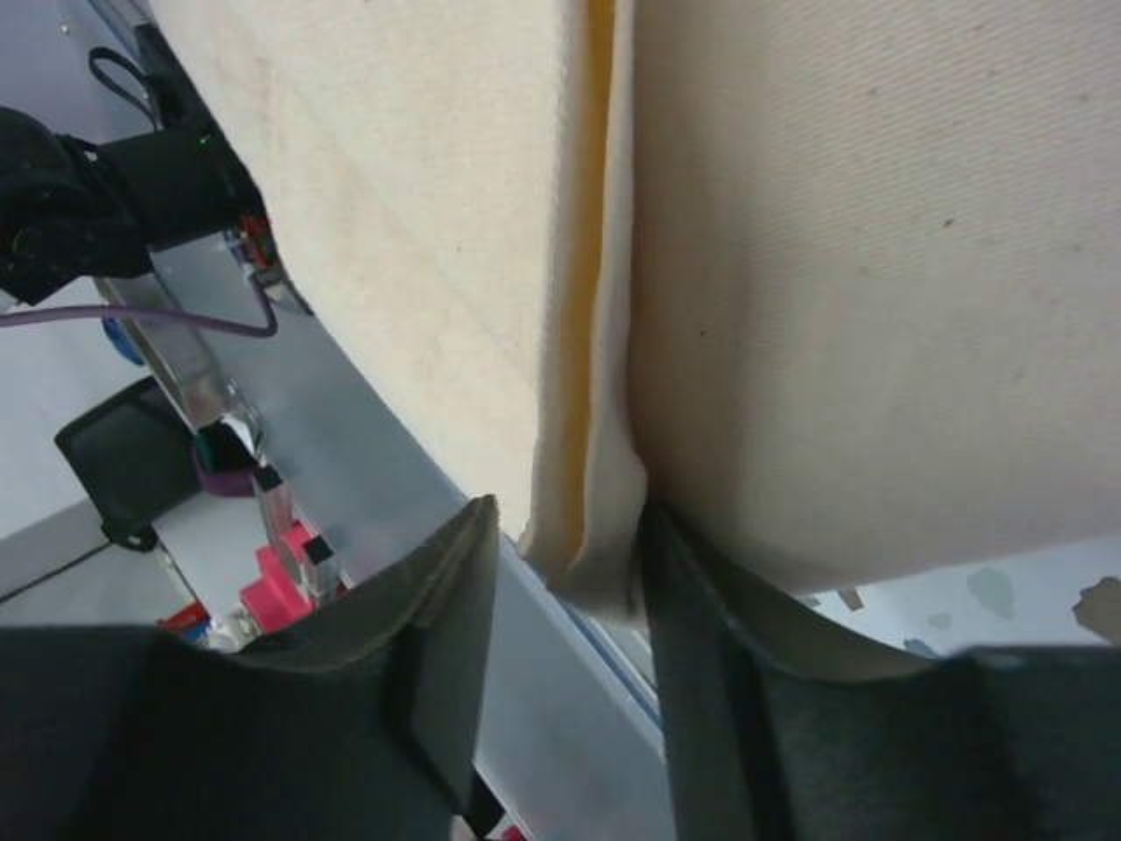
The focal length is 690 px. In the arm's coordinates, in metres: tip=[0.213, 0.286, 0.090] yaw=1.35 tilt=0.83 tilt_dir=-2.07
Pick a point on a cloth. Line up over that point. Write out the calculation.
Cloth: at (500, 240)
Going straight down, the gripper lands at: (779, 369)
Error right in the image: about -0.021 m
Error up in the image: about 0.055 m
Image right, in the arm's axes = (cos(yaw), sin(yaw)) = (cos(1.35), sin(1.35)) = (0.219, 0.976)
Image up, in the arm's axes = (-sin(yaw), cos(yaw)) = (-0.976, 0.219)
Move = error right * image right + error up * image up = -0.021 * (0.219, 0.976) + 0.055 * (-0.976, 0.219) = (-0.058, -0.008) m
New position = tip + move = (0.213, 0.286) + (-0.058, -0.008) = (0.155, 0.278) m
Length of the move = sqrt((-0.058)^2 + (-0.008)^2) = 0.059 m
Already lined up (within 0.02 m)? 0.059 >= 0.02, so no
